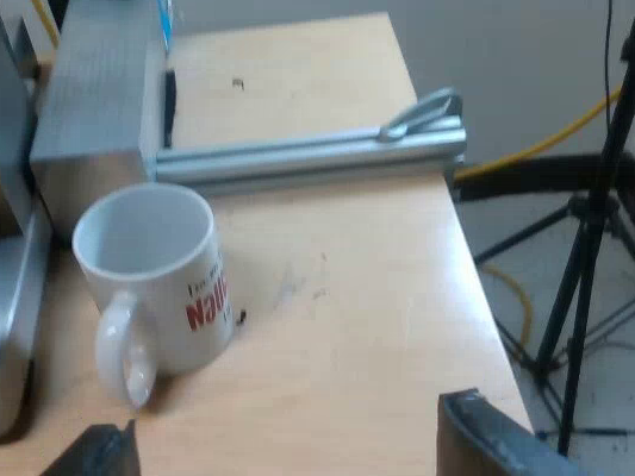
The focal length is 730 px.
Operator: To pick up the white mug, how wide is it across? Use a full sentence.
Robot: In reality, the white mug is 77 mm wide.
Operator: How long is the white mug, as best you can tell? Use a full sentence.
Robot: The maximum extent of the white mug is roughly 119 mm.
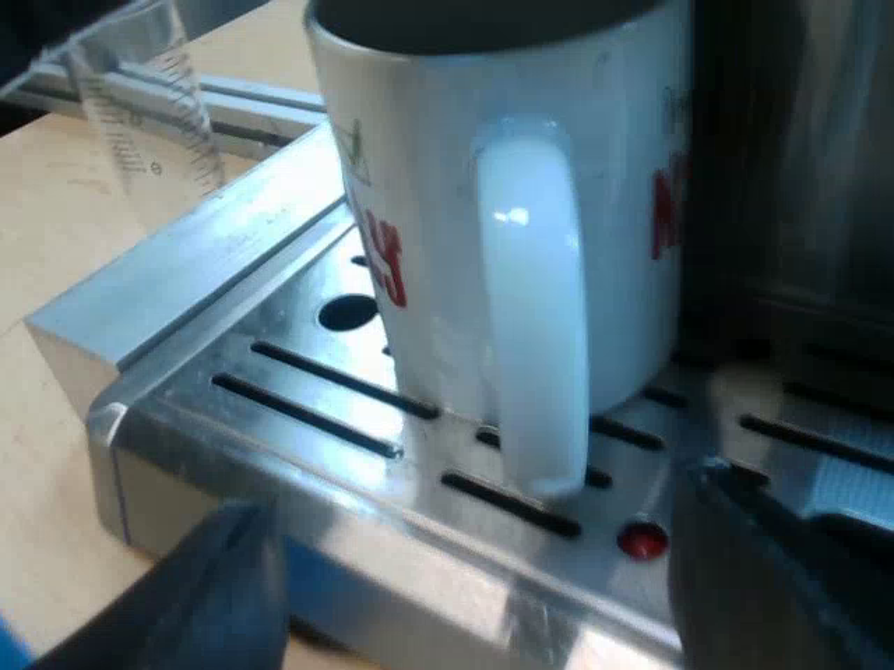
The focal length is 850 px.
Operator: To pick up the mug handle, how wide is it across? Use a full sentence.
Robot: In reality, the mug handle is 15 mm wide.
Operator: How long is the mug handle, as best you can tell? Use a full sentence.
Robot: The maximum extent of the mug handle is roughly 70 mm.
